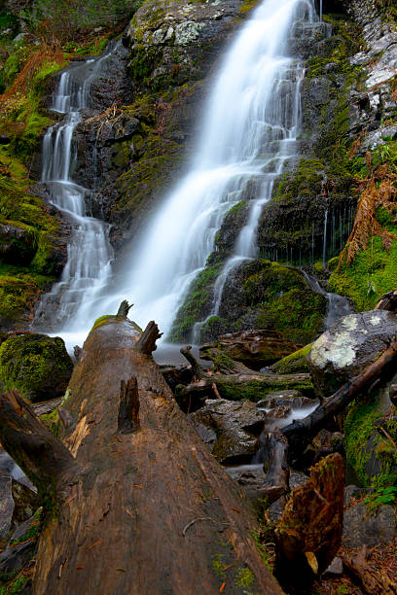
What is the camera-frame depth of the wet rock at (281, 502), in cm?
215.4
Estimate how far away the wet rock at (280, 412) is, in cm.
389.6
